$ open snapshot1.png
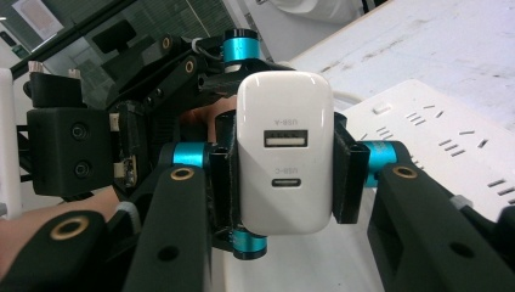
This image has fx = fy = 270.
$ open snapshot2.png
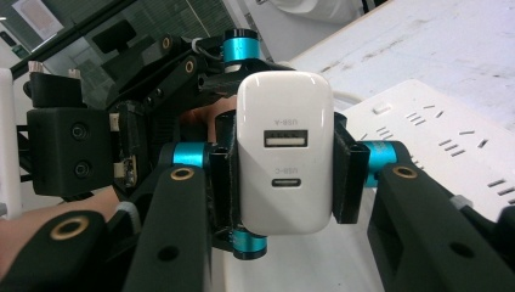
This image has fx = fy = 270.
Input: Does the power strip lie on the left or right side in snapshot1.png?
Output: right
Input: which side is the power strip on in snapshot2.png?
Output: right
